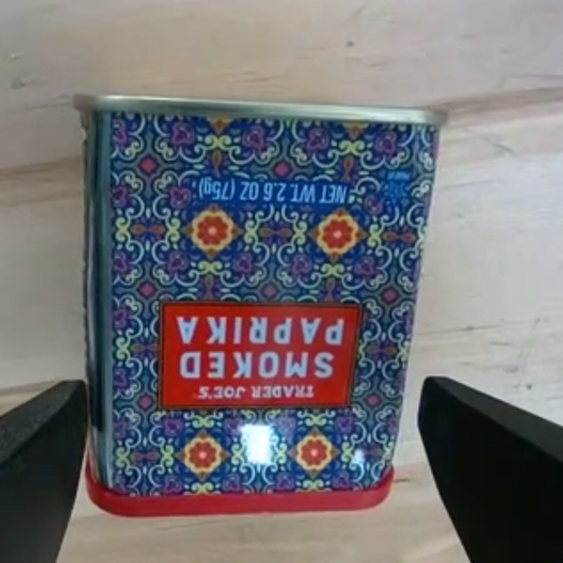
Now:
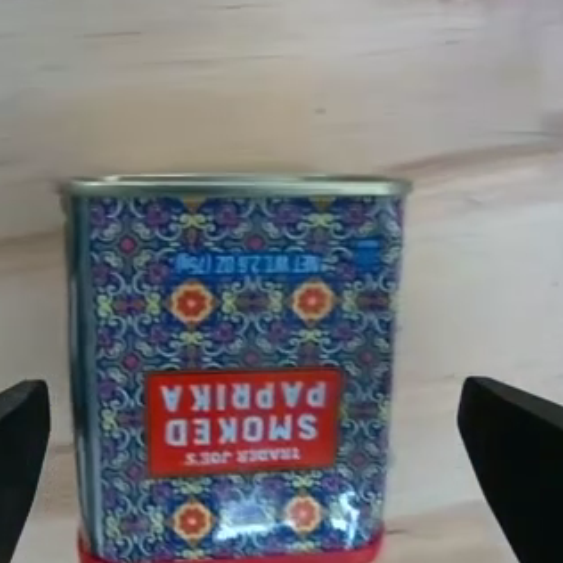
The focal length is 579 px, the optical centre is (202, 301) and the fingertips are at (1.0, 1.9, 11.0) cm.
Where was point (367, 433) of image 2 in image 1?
[385, 374]
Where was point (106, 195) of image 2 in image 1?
[129, 110]
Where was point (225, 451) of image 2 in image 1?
[239, 386]
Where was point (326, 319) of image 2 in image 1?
[350, 254]
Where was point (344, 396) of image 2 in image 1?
[363, 335]
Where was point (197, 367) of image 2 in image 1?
[215, 298]
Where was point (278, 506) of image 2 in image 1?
[290, 444]
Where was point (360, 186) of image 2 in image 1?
[395, 113]
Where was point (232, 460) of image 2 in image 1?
[246, 395]
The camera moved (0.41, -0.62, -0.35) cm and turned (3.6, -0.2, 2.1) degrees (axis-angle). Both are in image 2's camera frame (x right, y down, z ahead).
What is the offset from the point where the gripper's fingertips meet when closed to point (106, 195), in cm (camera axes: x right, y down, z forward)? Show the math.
In image 1: (129, 110)
Lens distortion: small
Without the rotation = (129, 110) rotated by (-3.6, 0.2, -2.1) degrees = (126, 152)
Parallax in y = 152 - 195 = -43 px
Pixels from centre = 152 - 301 = -149 px
Depth = (focal length · move down - pixels from centre · move ahead) / parallax = (579 · (-0.62) - (-149) · (-0.35)) / (-43) = (-358.98 - 52.15) / (-43) = -411.13 / (-43) = 9.6 cm
Right of the camera = (x - centre x) · depth / focal length = (106 - 202) · 9.6 / 579 = -1.6 cm
Down from the camera = (y - centre y) · depth / focal length = (195 - 301) · 9.6 / 579 = -1.8 cm
Offset = (right, down, depth) - fingertips = (-1.6, -1.8, 9.6) - (1.0, 1.9, 11.0) = (-2.6, -3.7, -1.4) cm
Would the fingertips close on that exact spot? no
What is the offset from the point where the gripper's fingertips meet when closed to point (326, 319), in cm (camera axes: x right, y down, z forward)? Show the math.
In image 1: (350, 254)
Lens distortion: small
Without the rotation = (350, 254) rotated by (-3.6, 0.2, -2.1) degrees = (350, 285)
Parallax in y = 285 - 319 = -34 px
Pixels from centre = 285 - 301 = -16 px
Depth = (focal length · move down - pixels from centre · move ahead) / parallax = (579 · (-0.62) - (-16) · (-0.35)) / (-34) = (-358.98 - 5.6) / (-34) = -364.58 / (-34) = 10.7 cm
Right of the camera = (x - centre x) · depth / focal length = (326 - 202) · 10.7 / 579 = 2.3 cm
Down from the camera = (y - centre y) · depth / focal length = (319 - 301) · 10.7 / 579 = 0.3 cm
Offset = (right, down, depth) - fingertips = (2.3, 0.3, 10.7) - (1.0, 1.9, 11.0) = (1.3, -1.6, -0.3) cm
Would the fingertips close on that exact spot? maybe
